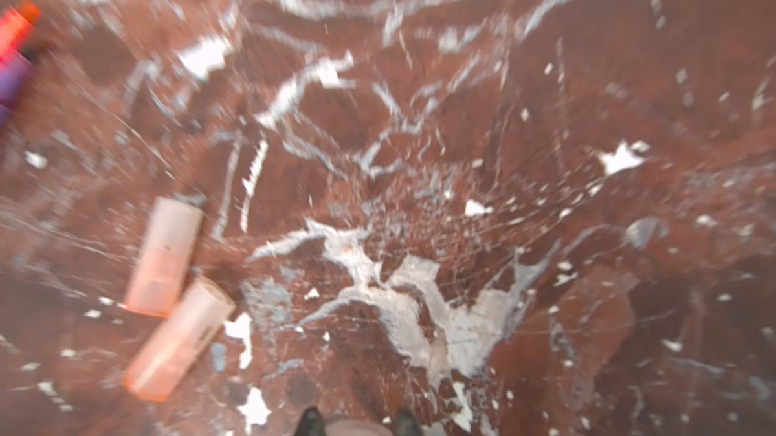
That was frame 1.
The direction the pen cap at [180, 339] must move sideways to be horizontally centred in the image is right.
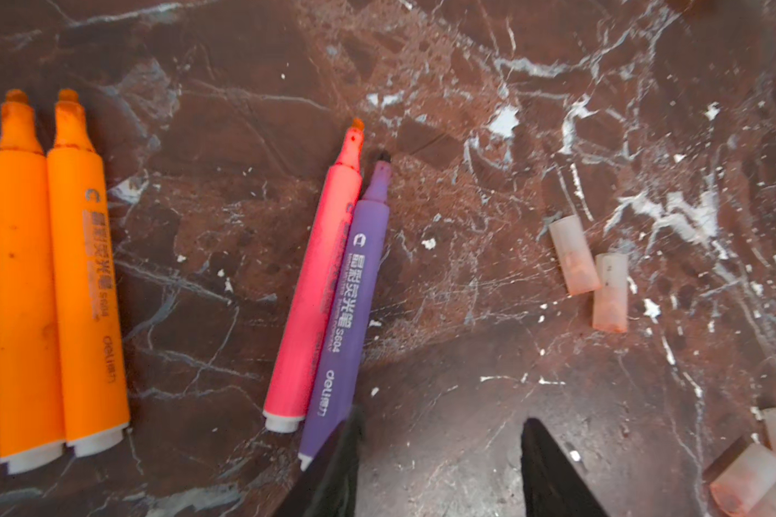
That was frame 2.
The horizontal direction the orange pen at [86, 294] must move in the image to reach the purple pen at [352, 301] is right.
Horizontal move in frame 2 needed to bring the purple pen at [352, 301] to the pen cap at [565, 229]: right.
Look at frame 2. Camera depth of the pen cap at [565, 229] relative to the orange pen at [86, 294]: farther.
